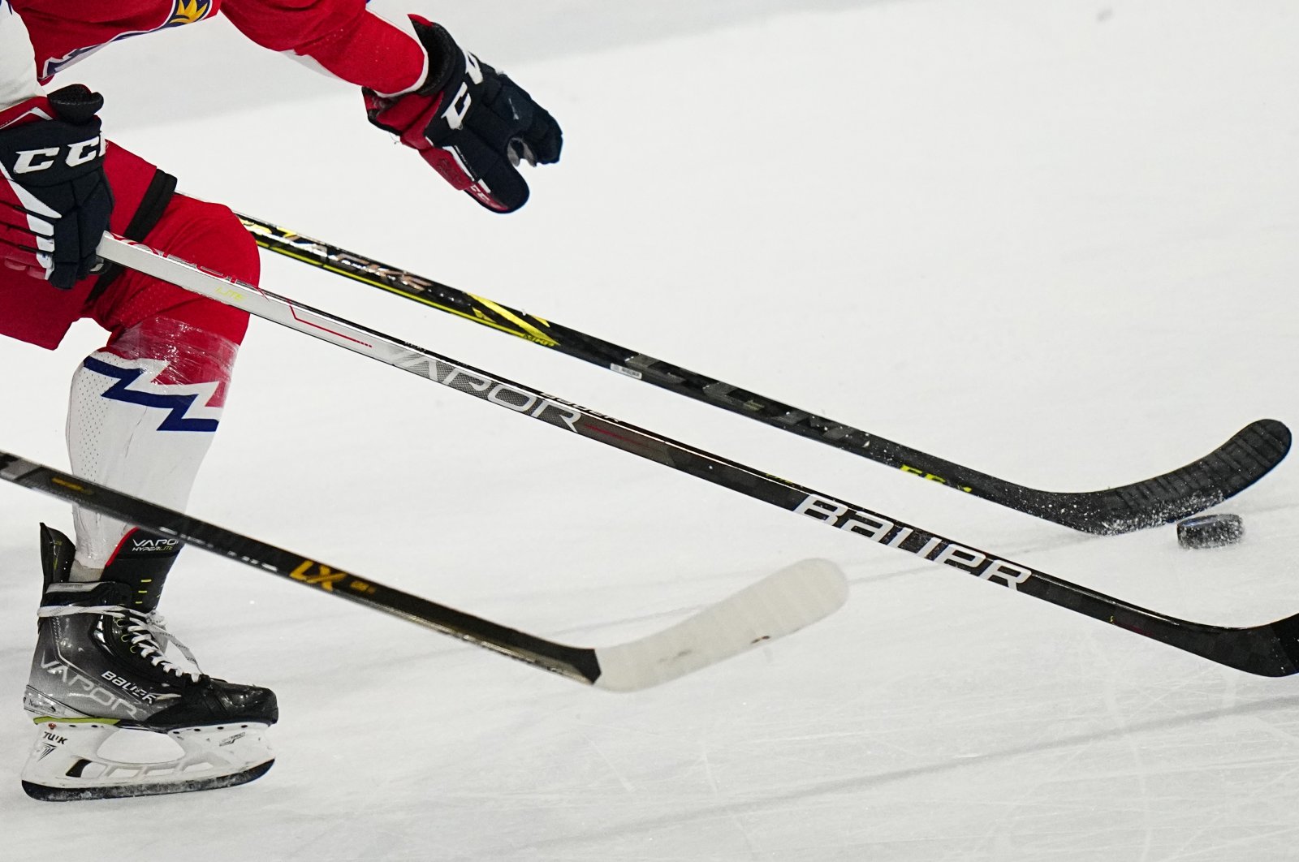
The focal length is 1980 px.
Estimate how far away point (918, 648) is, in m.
2.32
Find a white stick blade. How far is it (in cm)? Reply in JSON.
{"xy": [727, 627], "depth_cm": 194.5}
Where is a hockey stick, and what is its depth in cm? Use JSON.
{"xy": [831, 433], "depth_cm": 242.5}
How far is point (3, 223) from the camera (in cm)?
211.7
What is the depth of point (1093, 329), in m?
3.28
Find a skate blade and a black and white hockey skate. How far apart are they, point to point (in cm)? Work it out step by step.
Skate blade: at (142, 788), depth ~ 217.4 cm
Black and white hockey skate: at (129, 688), depth ~ 216.1 cm
Offset across the image ~ 11.2 cm
Depth offset = 217.4 - 216.1 = 1.3 cm
Straight-line distance = sqrt(offset across the image**2 + depth offset**2) = sqrt(11.2**2 + 1.3**2) = 11.3 cm
